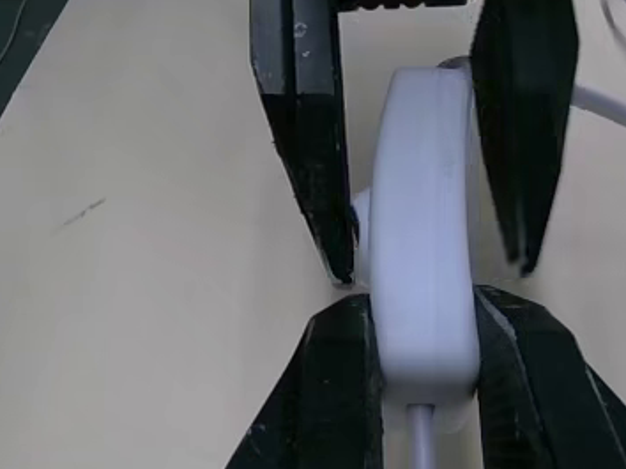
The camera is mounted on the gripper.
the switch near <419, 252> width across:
1.3 centimeters
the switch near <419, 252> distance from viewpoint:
9.0 centimeters
